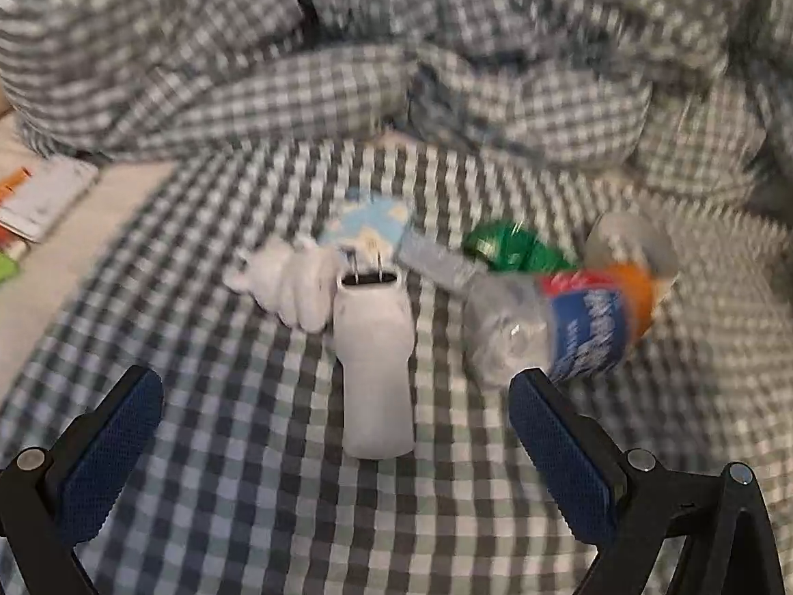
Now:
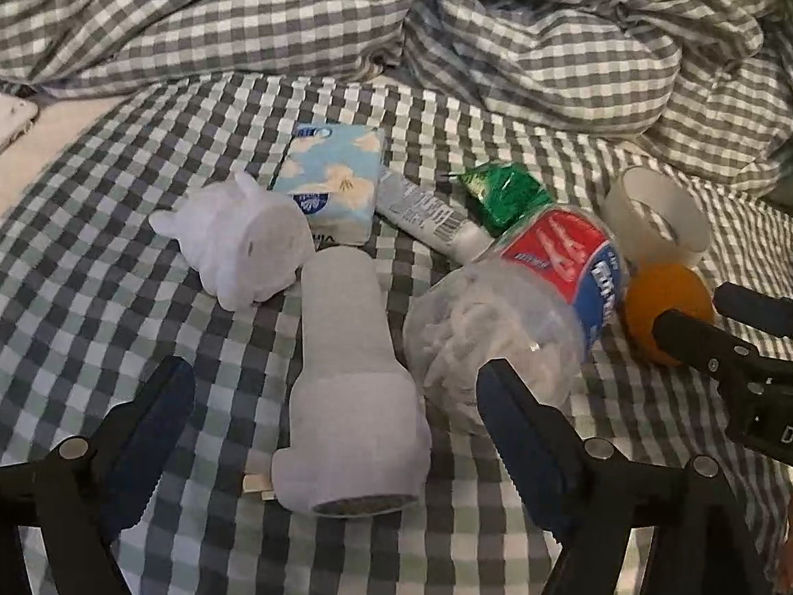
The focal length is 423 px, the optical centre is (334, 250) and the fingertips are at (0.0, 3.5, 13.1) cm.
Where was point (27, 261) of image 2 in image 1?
[122, 300]
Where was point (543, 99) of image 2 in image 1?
[527, 147]
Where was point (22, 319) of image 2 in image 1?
[125, 343]
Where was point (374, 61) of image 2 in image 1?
[384, 122]
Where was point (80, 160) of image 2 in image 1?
[153, 219]
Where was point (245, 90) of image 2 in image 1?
[281, 156]
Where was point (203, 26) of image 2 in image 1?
[242, 102]
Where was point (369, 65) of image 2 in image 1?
[380, 129]
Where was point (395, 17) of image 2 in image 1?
[400, 88]
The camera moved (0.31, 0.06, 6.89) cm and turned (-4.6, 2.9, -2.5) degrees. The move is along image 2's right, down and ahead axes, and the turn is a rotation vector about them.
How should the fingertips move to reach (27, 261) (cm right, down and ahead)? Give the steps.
Same point in image 1: (122, 300)
Lens distortion: too large to triangulate
Depth: about 16.3 cm
Right of the camera: about -14.7 cm
Down from the camera: about 0.5 cm
Offset = (right, down, depth) - fingertips = (-14.7, 0.5, 16.3) - (0.0, 3.5, 13.1) = (-14.7, -3.0, 3.2) cm
Between the fingers? no
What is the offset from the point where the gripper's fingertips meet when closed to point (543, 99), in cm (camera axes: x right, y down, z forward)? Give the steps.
Same point in image 1: (527, 147)
Lens distortion: too large to triangulate
Depth: about 27.6 cm
Right of the camera: about 15.7 cm
Down from the camera: about -11.4 cm
Offset = (right, down, depth) - fingertips = (15.7, -11.4, 27.6) - (0.0, 3.5, 13.1) = (15.7, -14.9, 14.5) cm
Between the fingers? no
